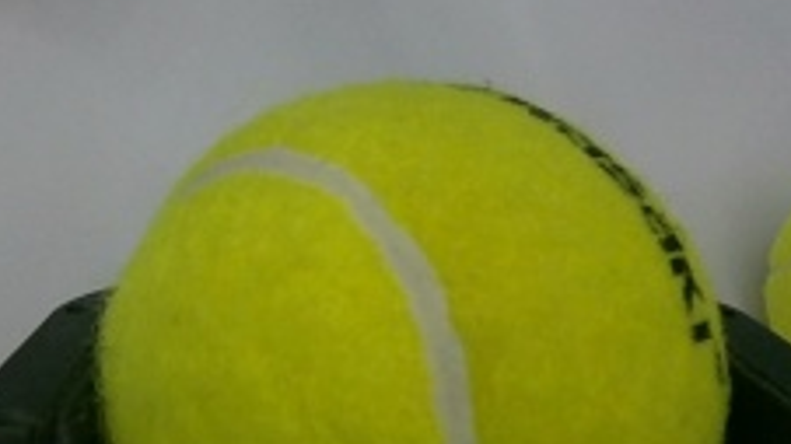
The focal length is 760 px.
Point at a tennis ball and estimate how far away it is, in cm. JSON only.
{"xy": [414, 365], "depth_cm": 5.9}
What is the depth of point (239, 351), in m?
0.063
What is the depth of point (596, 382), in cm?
6.1
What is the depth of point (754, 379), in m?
0.078
